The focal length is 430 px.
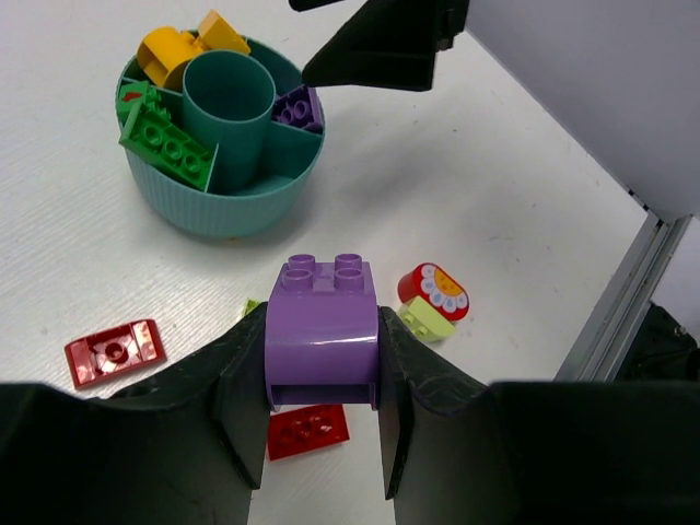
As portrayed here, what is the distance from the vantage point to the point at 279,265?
385mm

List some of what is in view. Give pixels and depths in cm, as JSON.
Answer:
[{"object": "purple brick", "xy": [323, 317], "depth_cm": 12.4}, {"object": "teal bowl", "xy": [219, 213], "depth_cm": 30.8}, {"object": "table", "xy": [492, 197], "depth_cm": 49.7}]

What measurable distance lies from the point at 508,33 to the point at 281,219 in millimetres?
455

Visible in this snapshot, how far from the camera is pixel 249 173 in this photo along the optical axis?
0.354 meters

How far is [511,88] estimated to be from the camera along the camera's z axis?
22.68 inches

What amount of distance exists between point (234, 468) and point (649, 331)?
553 mm

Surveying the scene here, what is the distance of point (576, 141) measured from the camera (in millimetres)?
585

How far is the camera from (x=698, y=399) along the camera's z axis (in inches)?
1.32

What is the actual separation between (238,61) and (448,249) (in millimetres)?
269

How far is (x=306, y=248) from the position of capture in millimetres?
399

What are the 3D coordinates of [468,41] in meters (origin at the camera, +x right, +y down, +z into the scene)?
(0.173, -0.308, 0.581)

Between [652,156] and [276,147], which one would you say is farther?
[652,156]

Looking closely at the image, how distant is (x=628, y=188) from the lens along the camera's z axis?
614 mm

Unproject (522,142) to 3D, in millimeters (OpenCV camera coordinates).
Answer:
(231, -158, 545)

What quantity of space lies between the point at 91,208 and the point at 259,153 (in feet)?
0.481

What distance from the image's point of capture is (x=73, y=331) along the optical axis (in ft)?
1.037

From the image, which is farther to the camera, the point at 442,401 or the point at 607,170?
the point at 607,170

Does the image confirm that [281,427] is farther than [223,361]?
Yes
